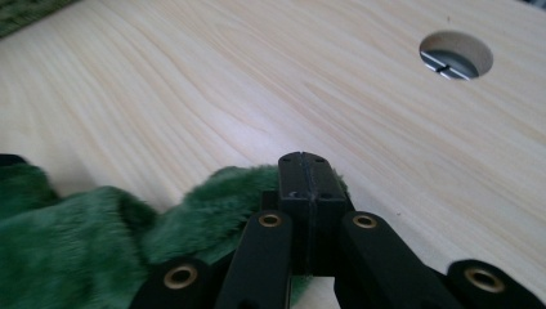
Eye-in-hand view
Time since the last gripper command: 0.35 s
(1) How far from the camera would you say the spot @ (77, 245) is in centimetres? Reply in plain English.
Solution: Maybe 9.9 cm.
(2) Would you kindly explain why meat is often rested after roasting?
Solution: Resting lets the juices settle, so the meat stays moister when it is sliced.
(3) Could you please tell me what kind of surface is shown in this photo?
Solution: It is a pale surface with a wood-grain pattern.
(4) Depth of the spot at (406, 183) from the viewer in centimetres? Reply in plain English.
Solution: It's roughly 15.8 cm from the lens.
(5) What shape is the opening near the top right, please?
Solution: The opening is round.
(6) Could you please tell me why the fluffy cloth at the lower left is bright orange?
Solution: The fluffy cloth is actually green, not orange.
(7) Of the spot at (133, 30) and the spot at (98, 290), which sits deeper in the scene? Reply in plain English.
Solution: That would be the spot at (133, 30).
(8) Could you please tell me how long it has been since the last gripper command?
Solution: 0.35 seconds
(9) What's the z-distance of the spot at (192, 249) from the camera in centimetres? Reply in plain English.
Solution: The spot at (192, 249) sits about 10.4 cm away.
